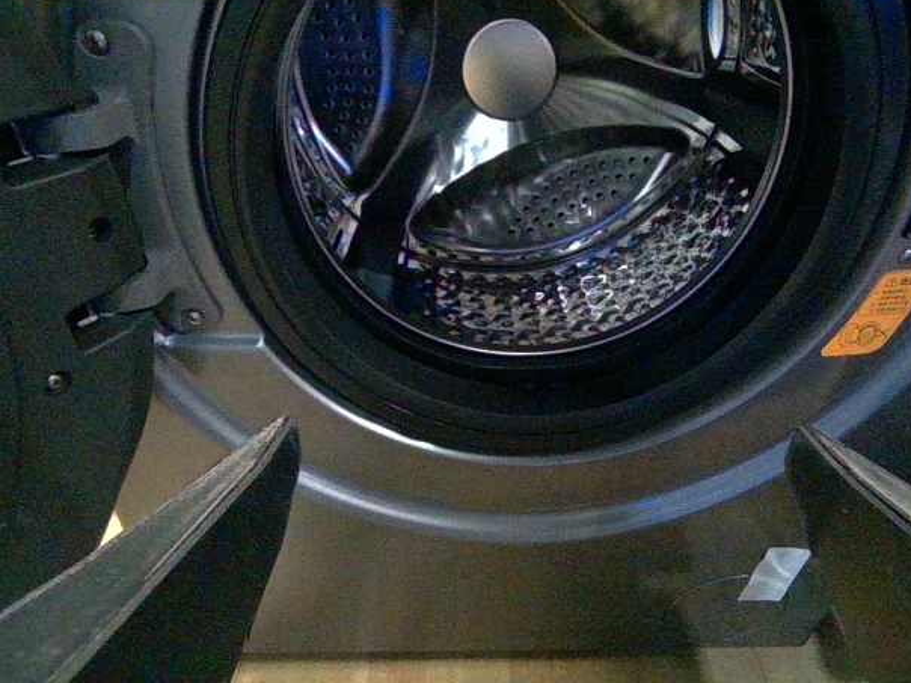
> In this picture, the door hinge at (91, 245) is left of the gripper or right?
left
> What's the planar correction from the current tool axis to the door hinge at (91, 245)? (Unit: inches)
left 7.6 and down 1.5
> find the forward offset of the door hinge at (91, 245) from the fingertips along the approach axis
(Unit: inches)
7.1
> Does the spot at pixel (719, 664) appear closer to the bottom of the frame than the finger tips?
yes
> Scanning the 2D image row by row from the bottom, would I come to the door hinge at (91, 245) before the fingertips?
no
